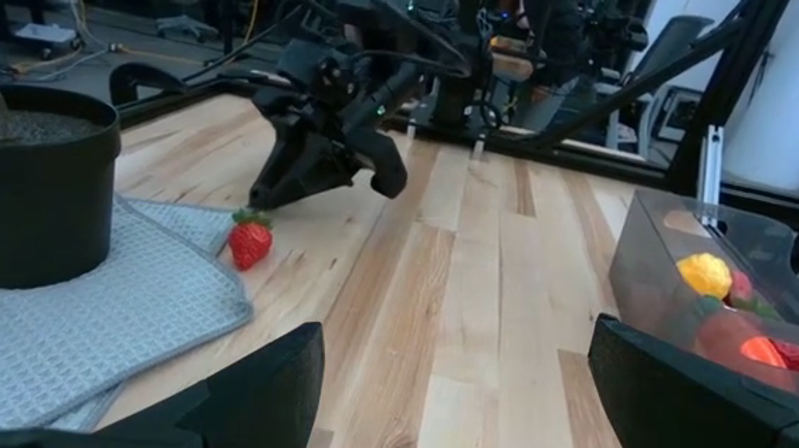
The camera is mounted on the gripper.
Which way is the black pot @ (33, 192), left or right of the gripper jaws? left
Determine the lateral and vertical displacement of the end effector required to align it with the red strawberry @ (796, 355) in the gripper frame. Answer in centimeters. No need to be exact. 22 centimeters to the right, then 9 centimeters down
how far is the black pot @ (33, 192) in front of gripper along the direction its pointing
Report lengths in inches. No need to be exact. approximately 6 inches
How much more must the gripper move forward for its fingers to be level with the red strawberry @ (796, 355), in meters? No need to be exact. approximately 0.14 meters
